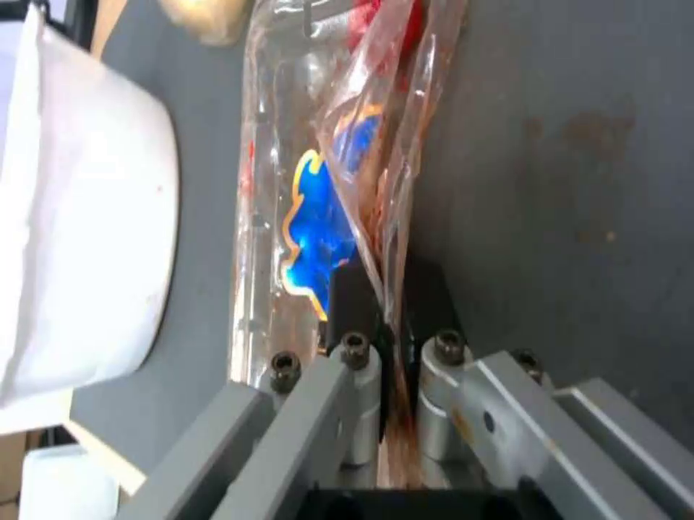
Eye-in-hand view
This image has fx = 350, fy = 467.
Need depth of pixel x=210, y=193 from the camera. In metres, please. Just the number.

0.222

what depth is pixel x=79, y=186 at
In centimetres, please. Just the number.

20.4

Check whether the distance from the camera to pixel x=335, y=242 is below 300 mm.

yes

